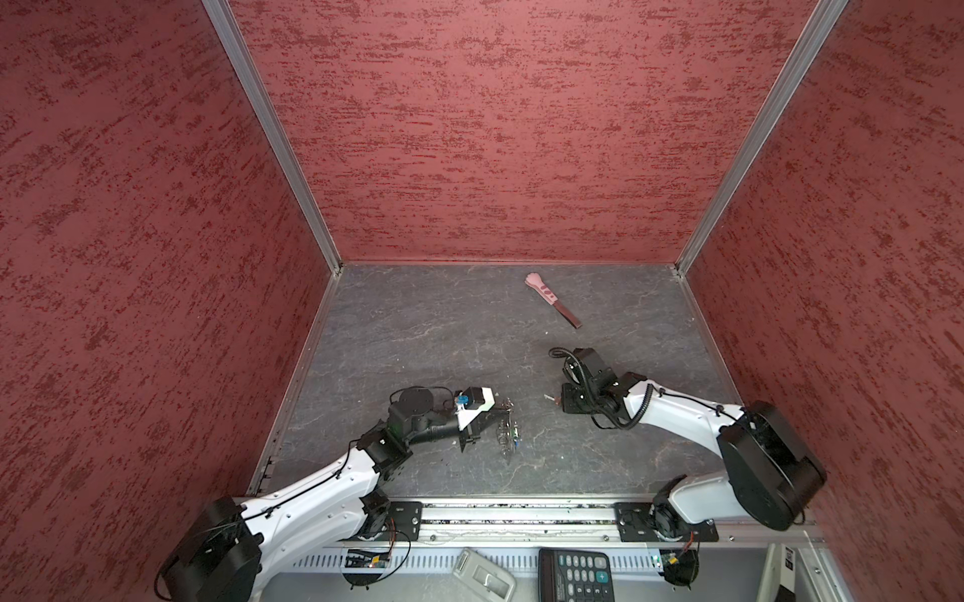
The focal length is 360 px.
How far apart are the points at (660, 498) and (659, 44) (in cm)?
91.6
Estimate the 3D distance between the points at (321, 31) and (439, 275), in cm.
68.3
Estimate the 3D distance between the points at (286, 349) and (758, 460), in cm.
104.5
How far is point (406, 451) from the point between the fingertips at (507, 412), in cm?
20.6
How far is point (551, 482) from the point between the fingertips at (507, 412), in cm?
22.2
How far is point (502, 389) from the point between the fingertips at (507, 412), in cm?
22.4
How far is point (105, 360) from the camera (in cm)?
52.6
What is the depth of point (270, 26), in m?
0.753
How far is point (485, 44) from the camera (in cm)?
76.7
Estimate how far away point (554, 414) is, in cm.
90.6
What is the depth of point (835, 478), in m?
0.714
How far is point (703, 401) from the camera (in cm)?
53.0
